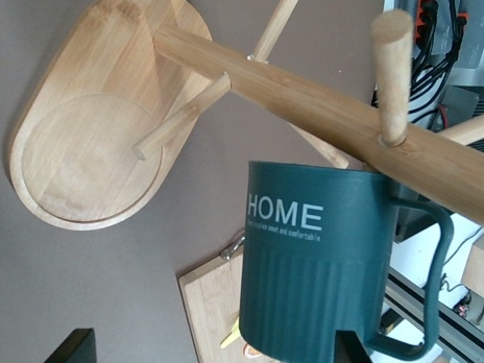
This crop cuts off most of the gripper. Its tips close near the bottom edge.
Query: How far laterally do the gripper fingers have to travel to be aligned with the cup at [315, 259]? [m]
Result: right by 0.045 m
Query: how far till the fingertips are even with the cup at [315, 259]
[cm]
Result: 2.5 cm
